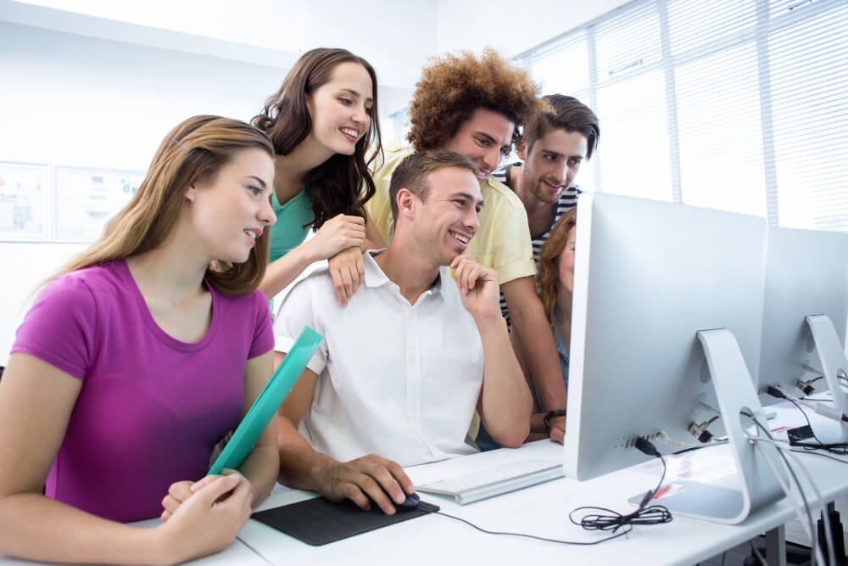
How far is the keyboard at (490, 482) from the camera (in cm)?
110.9
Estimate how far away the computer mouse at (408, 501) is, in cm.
100.1
